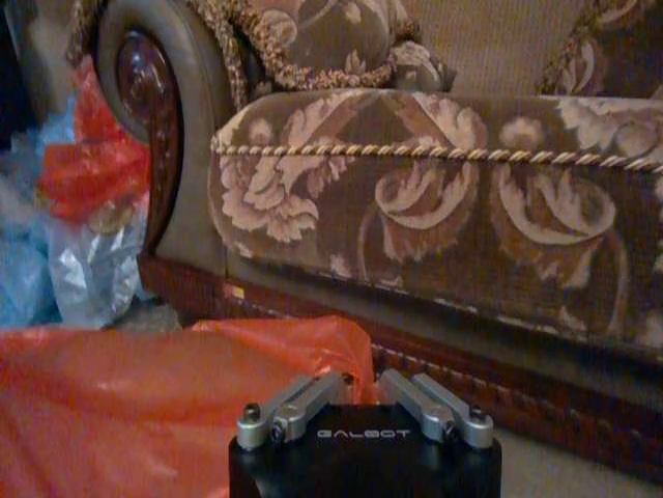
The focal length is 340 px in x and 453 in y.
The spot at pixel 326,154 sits 51 centimetres from the camera.
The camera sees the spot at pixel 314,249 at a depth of 54 centimetres.
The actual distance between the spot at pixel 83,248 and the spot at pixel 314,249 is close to 67 centimetres.
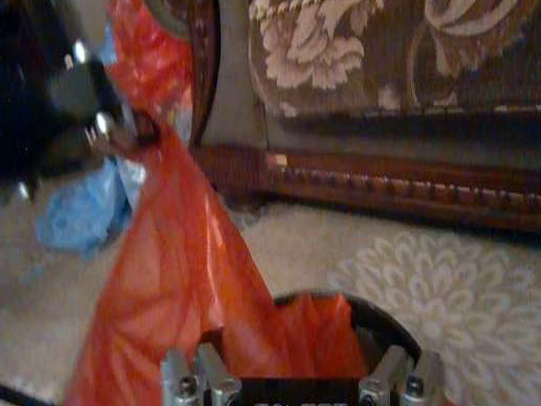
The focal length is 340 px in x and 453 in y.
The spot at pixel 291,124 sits 76 centimetres from the camera.
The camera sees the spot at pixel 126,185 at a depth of 100 centimetres.
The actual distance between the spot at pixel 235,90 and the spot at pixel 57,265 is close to 66 centimetres.
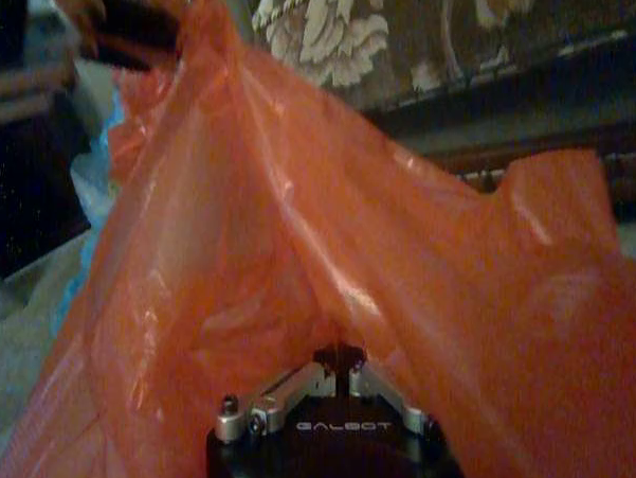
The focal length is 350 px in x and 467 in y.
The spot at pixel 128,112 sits 112 centimetres from the camera.
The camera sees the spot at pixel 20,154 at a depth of 156 centimetres.
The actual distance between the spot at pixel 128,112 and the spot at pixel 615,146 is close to 123 centimetres.
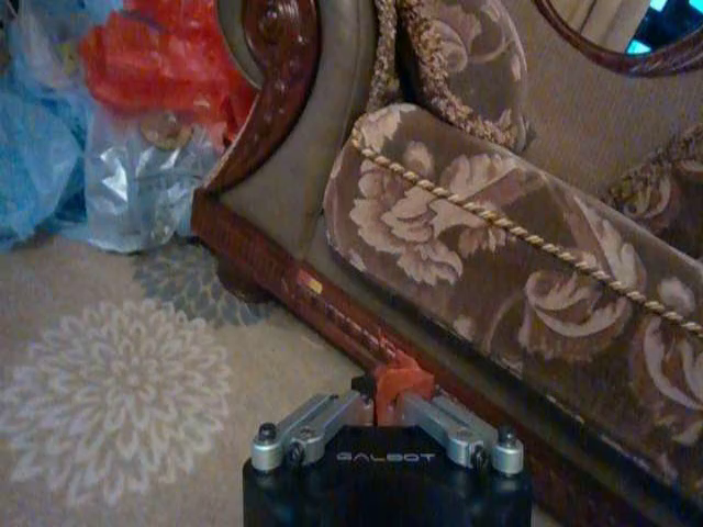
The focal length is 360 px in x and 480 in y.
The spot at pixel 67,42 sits 80 centimetres from the camera.
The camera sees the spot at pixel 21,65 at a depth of 73 centimetres.
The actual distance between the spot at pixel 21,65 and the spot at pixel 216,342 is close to 58 centimetres.
